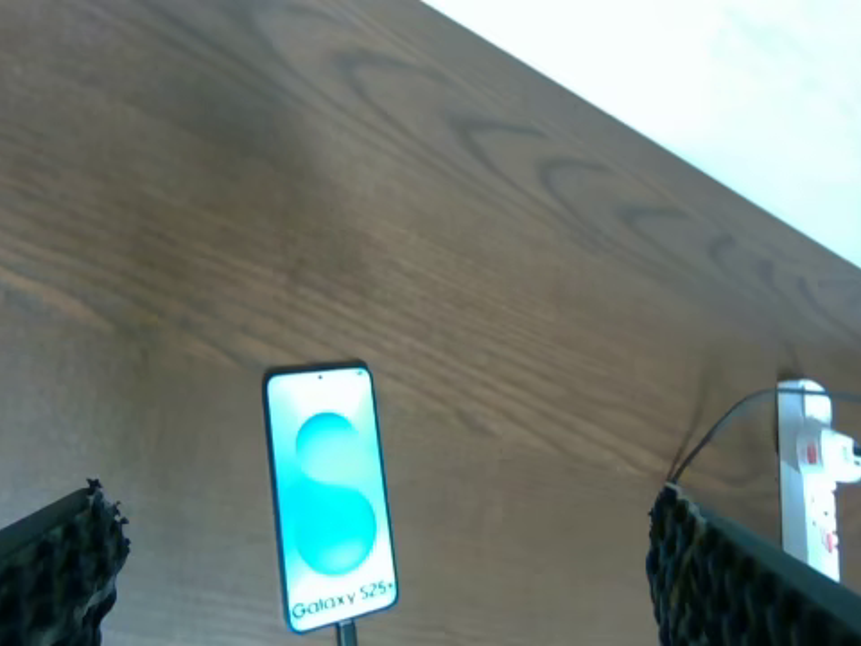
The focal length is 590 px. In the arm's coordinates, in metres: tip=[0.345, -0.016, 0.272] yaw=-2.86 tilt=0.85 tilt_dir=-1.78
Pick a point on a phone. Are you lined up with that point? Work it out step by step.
Phone: at (330, 494)
Going straight down, the gripper lands at: (159, 493)
Error right in the picture ≈ 0.102 m
Error up in the picture ≈ 0.000 m
Picture right, in the arm's axes = (cos(yaw), sin(yaw)) = (cos(-2.86), sin(-2.86)) = (-0.961, -0.278)
Picture up, in the arm's axes = (-sin(yaw), cos(yaw)) = (0.278, -0.961)
Move = error right * picture right + error up * picture up = 0.102 * (-0.961, -0.278) + 0.000 * (0.278, -0.961) = (-0.098, -0.028) m
New position = tip + move = (0.345, -0.016) + (-0.098, -0.028) = (0.247, -0.044) m
Length of the move = sqrt((-0.098)^2 + (-0.028)^2) = 0.102 m
Lined up (within 0.02 m)? 0.102 >= 0.02, so no
